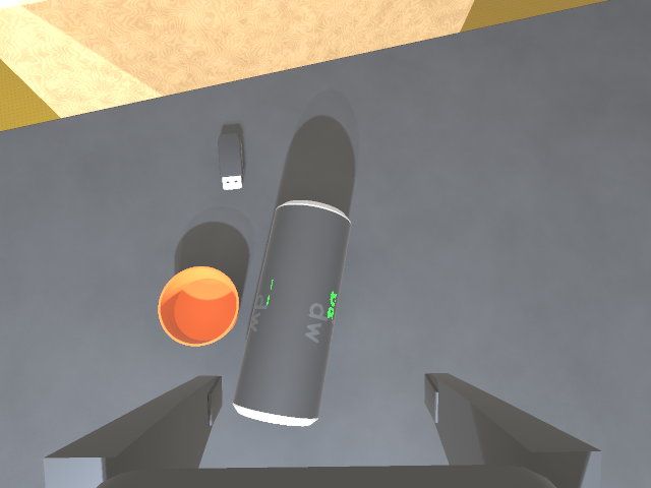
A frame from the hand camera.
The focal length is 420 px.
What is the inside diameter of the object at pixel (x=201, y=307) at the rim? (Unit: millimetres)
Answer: approx. 49mm
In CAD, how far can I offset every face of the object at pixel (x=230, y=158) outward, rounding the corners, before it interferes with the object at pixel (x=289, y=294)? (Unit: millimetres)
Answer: approx. 42mm
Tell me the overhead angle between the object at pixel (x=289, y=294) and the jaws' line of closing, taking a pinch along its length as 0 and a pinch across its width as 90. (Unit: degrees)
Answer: approx. 79 deg
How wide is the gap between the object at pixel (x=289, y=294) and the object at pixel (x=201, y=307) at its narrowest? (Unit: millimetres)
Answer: approx. 10mm
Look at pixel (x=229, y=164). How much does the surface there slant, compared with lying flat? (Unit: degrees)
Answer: approx. 0 deg
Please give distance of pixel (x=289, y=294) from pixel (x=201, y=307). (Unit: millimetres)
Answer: approx. 80mm
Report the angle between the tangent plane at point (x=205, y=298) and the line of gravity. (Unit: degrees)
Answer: approx. 90 deg
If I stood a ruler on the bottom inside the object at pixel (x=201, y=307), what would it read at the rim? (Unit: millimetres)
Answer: approx. 20mm
